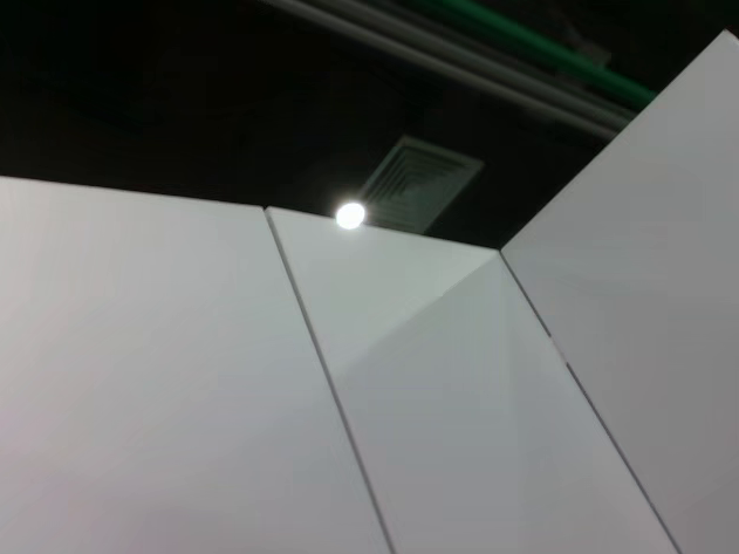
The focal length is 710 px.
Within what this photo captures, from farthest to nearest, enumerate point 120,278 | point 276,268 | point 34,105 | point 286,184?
point 286,184, point 34,105, point 276,268, point 120,278

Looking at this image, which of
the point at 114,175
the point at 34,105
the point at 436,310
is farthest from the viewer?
the point at 114,175

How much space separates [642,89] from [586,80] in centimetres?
35.0

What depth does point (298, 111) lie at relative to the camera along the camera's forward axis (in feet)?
7.39

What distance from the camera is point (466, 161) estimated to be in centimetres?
272.4

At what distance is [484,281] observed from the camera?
0.93m

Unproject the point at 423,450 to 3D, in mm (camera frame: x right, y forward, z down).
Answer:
(50, 665, 162)

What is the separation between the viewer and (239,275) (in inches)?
26.95

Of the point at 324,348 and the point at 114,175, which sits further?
the point at 114,175

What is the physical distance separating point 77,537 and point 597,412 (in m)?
0.62

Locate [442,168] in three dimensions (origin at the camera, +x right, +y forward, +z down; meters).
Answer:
(0.276, 2.717, -0.414)

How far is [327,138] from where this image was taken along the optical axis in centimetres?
238.7

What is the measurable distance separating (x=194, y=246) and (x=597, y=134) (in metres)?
2.41

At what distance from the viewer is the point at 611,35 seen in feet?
8.53

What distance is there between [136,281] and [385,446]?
26.3cm

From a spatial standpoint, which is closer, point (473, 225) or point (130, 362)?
point (130, 362)

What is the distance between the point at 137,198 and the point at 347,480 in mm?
330

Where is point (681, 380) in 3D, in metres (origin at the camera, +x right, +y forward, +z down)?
(0.340, 0.791, 0.113)

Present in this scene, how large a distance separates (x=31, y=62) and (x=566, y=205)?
4.801ft

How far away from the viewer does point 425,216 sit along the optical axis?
2891 mm

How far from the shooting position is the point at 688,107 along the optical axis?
0.81 metres

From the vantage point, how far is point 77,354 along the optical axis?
53.8 cm
